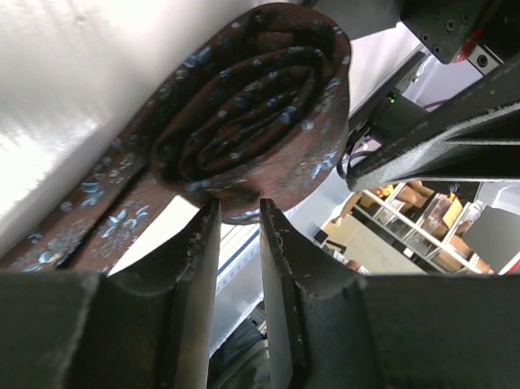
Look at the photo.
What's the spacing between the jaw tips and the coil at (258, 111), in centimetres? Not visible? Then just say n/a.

4.0 centimetres

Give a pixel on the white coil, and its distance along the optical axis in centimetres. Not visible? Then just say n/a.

n/a

